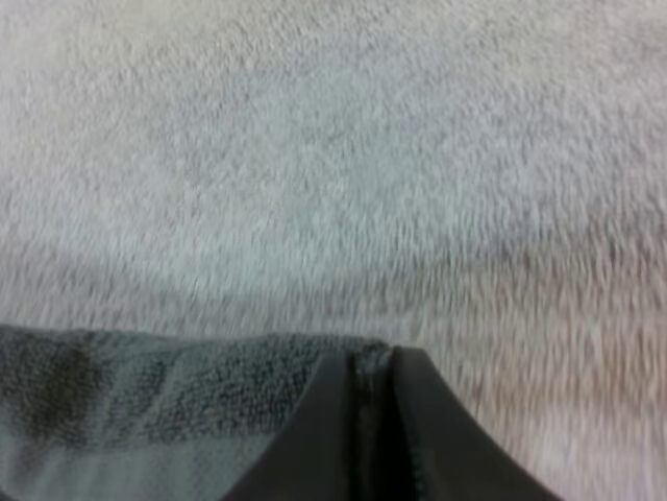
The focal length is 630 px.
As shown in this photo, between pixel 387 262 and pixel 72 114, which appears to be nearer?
pixel 387 262

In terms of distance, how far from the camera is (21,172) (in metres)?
0.31

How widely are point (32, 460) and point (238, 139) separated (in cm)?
15.3

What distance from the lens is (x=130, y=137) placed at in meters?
0.27

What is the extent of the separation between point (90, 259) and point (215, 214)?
0.07 metres

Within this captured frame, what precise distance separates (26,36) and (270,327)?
20.1 centimetres

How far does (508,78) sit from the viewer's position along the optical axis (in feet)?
0.63

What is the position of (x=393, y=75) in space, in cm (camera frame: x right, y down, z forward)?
(1.7, -6.1, 21.1)

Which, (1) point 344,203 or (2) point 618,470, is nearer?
(2) point 618,470

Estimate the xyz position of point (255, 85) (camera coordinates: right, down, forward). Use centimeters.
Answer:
(-3.2, -6.6, 24.0)

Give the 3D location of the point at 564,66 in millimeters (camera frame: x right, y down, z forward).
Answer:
(64, -56, 185)

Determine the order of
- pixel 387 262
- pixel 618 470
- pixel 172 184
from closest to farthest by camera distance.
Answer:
pixel 618 470 → pixel 387 262 → pixel 172 184

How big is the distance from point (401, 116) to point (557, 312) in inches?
3.14

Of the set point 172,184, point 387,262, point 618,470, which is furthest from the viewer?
point 172,184

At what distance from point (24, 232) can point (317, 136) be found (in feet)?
0.55

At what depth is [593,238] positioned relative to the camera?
17.8cm

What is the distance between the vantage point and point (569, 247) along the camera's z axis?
0.594 ft

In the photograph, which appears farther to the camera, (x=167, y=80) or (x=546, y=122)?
(x=167, y=80)

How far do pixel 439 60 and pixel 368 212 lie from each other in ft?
0.18

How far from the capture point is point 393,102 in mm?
211

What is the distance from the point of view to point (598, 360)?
0.576 ft

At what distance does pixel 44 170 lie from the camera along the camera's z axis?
0.30 m

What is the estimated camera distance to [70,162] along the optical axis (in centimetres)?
29.1
